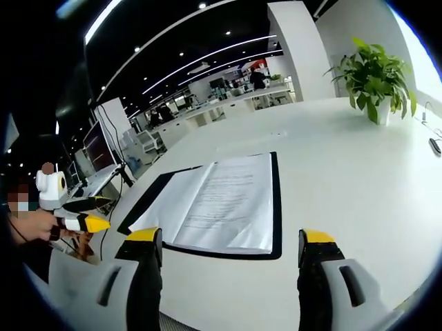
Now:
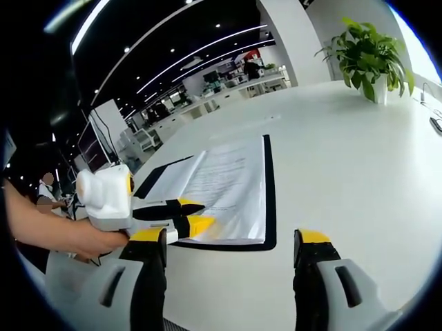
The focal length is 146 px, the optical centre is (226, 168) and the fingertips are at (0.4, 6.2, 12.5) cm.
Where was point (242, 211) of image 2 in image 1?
[252, 224]
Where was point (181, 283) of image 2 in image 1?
[192, 287]
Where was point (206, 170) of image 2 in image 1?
[215, 182]
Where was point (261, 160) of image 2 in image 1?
[269, 177]
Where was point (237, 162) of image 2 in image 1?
[245, 178]
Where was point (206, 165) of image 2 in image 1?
[215, 177]
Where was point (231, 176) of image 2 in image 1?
[240, 190]
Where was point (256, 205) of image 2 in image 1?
[265, 219]
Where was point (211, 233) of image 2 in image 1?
[222, 242]
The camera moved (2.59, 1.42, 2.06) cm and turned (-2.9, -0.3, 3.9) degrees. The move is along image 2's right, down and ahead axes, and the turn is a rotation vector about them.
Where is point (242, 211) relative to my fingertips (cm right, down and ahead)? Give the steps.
Same point in image 1: (252, 224)
Lens distortion: too large to triangulate
Depth: about 20.4 cm
Right of the camera: about 2.3 cm
Down from the camera: about 6.3 cm
From the fingertips = (right, down, depth) - fingertips = (2.3, 6.3, 20.4) - (0.4, 6.2, 12.5) = (1.9, 0.1, 7.9) cm
Would the fingertips close on that exact spot? no
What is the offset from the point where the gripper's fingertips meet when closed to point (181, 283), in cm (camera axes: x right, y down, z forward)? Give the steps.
Same point in image 1: (192, 287)
Lens distortion: too large to triangulate
Depth: about 15.4 cm
Right of the camera: about -6.6 cm
Down from the camera: about 16.5 cm
From the fingertips = (right, down, depth) - fingertips = (-6.6, 16.5, 15.4) - (0.4, 6.2, 12.5) = (-7.0, 10.3, 2.9) cm
Would the fingertips close on that exact spot? no
